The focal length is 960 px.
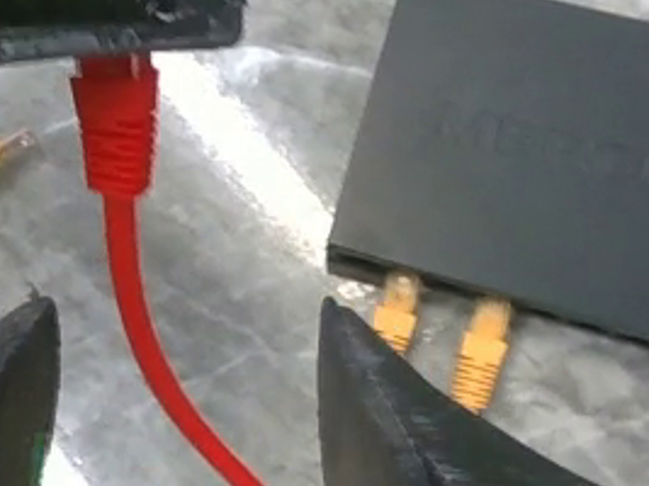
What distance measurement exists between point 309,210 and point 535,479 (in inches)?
9.83

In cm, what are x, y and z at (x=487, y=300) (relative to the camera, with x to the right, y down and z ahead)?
(5.0, 1.8, 30.8)

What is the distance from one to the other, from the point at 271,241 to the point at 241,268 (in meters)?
0.01

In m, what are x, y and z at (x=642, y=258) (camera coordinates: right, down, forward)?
(0.095, 0.005, 0.300)

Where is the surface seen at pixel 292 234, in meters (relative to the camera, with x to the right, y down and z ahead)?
(-0.011, -0.003, 0.328)

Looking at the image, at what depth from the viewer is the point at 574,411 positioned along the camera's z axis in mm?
316

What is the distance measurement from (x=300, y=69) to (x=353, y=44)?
0.069 ft

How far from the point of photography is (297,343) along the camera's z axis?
0.32 m

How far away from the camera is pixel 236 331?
1.056 feet

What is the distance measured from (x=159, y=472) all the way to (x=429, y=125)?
14.3cm

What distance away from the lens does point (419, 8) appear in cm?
31.7

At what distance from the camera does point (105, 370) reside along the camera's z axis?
0.32 m

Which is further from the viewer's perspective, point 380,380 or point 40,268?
point 40,268

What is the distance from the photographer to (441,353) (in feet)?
1.05

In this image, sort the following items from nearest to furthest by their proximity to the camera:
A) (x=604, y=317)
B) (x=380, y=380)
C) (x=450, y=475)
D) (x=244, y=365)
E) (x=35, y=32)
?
(x=450, y=475), (x=380, y=380), (x=35, y=32), (x=604, y=317), (x=244, y=365)

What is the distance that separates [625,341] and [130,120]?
210mm

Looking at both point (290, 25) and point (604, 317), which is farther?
point (290, 25)

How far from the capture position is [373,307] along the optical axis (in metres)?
0.32

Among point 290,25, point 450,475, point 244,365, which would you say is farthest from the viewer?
point 290,25

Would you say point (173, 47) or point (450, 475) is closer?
point (450, 475)

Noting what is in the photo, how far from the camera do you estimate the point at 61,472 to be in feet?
1.02

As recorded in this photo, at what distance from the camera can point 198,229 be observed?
32.9 centimetres

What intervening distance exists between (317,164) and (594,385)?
0.378 feet
